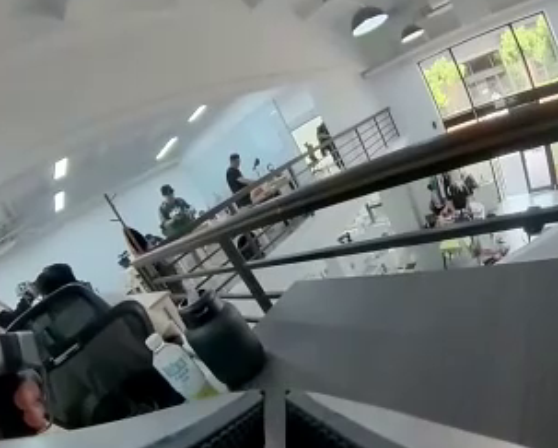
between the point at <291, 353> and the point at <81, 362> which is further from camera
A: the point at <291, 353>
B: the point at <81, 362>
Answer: B: the point at <81, 362>
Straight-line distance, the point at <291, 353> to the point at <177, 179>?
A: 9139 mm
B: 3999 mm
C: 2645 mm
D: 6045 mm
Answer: D: 6045 mm
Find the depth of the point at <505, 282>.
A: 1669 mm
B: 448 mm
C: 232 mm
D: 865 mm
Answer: B: 448 mm
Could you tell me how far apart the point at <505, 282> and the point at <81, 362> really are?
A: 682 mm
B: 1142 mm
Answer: B: 1142 mm
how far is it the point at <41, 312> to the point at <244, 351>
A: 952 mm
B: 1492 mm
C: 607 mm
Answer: C: 607 mm
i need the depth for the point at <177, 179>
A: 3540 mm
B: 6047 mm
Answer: B: 6047 mm
